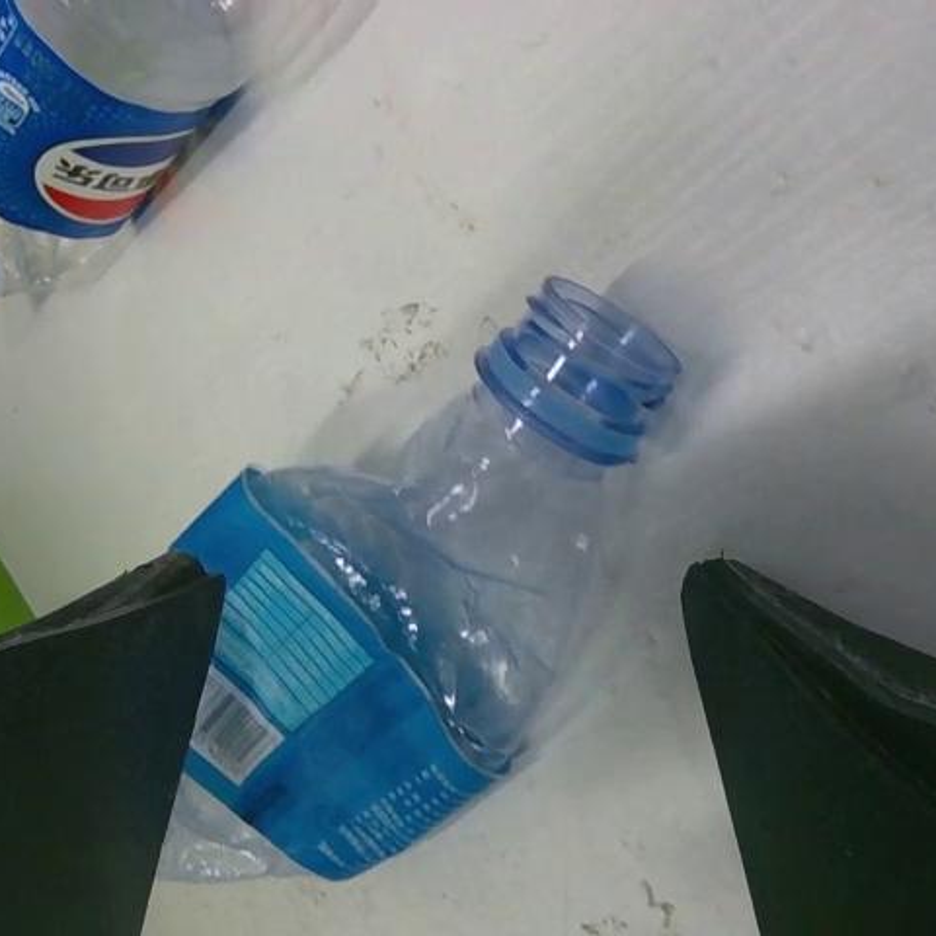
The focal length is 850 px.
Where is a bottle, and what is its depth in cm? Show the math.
Position in the image: (408, 584)
Edge pixels: (327, 468), (514, 765)
Size in the image = √((514 - 327)² + (765 - 468)²) = 351 px
Physical size ≈ 7.8 cm
Distance from the camera = focal length · physical size / size in the image = 850 · 7.8 / 351 = 18.9 cm
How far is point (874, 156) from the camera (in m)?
0.13
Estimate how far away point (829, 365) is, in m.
0.13
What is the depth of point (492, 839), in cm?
19.6
